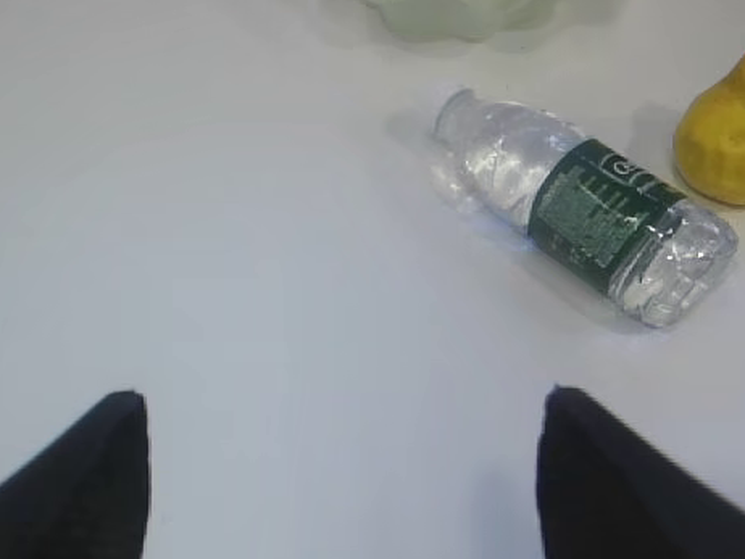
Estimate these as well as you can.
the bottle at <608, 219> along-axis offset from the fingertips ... 244 mm
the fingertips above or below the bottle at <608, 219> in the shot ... Below
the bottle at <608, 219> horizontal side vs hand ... Right
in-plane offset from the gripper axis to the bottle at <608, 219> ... 125 mm right, 51 mm down
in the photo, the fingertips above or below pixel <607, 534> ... Above
